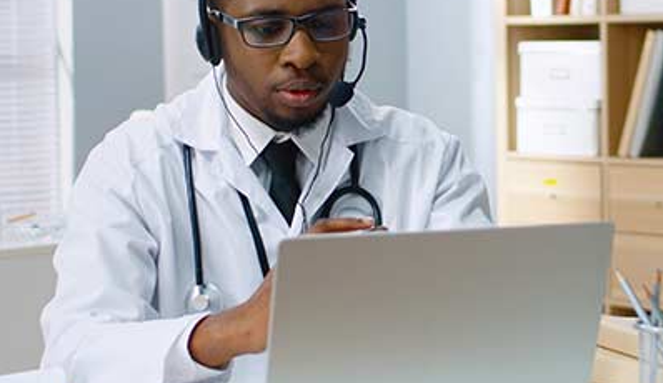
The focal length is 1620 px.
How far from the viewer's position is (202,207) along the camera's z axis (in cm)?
216

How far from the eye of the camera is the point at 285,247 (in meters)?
1.40

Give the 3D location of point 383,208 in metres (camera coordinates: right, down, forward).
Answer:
(0.07, 0.02, 2.23)

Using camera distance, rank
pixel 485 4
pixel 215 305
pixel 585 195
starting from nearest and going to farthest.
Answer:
1. pixel 215 305
2. pixel 585 195
3. pixel 485 4

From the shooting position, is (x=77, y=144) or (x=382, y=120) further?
(x=77, y=144)

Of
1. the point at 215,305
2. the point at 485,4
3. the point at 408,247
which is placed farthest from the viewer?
the point at 485,4

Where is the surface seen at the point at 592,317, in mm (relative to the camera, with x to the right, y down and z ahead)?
(248, 120, 1545)

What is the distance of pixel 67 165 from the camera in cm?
503

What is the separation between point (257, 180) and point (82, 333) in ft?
1.15

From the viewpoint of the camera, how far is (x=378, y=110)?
232cm

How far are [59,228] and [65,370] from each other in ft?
5.35

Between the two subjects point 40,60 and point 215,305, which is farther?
point 40,60

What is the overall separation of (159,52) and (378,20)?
0.82 metres

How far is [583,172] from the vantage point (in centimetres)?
427

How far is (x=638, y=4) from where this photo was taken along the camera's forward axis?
4118mm

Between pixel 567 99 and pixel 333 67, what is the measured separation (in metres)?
2.31

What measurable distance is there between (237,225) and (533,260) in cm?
73

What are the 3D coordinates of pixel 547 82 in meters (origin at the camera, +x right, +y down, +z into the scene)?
(0.58, -0.29, 4.34)

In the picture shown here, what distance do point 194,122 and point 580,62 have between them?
224cm

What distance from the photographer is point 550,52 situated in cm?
433

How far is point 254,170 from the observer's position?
2.19 metres

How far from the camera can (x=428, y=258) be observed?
146 cm

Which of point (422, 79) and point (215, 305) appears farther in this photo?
point (422, 79)
